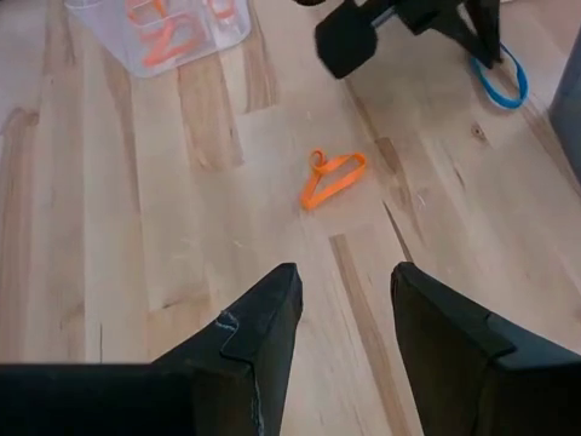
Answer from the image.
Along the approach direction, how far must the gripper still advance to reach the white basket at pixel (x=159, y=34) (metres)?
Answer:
around 0.267 m
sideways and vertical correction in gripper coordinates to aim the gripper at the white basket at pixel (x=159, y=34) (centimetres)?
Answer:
14.3 cm left / 8.2 cm up
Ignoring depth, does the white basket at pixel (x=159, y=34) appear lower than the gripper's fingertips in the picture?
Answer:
no
